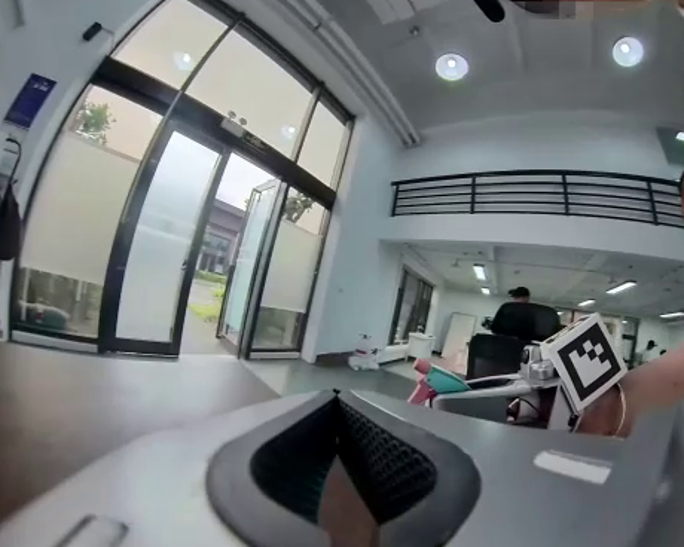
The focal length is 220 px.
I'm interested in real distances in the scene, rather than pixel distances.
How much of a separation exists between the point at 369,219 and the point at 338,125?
177.3cm

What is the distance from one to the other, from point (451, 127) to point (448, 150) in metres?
0.623

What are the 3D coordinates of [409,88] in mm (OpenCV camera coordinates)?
(1302, -3578, 3575)

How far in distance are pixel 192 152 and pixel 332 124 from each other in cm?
244.2

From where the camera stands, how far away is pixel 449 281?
683.3cm

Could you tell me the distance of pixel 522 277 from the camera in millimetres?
4559

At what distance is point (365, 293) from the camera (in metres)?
3.982

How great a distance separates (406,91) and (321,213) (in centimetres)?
304.1

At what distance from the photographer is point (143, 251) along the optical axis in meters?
1.708

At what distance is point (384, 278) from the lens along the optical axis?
4.457 metres

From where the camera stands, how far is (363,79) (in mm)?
3061

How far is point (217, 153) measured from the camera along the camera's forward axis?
7.054 ft

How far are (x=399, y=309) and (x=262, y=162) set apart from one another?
179.78 inches

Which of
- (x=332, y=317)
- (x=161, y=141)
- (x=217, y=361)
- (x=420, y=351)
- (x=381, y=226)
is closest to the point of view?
(x=217, y=361)

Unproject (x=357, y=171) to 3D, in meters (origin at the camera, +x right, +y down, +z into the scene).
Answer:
(0.260, -1.689, 3.556)

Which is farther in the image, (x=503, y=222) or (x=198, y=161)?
(x=503, y=222)

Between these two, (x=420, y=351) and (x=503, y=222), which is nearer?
(x=503, y=222)

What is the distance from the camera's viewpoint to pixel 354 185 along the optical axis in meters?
3.522

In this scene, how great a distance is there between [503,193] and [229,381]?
13.789 ft

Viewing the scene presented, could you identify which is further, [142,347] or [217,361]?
[142,347]

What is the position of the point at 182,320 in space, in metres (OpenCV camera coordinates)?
(-1.653, 0.473, 2.004)

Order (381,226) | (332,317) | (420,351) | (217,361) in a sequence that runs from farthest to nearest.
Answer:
(420,351) > (381,226) > (332,317) > (217,361)

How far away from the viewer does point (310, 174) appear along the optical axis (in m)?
3.086
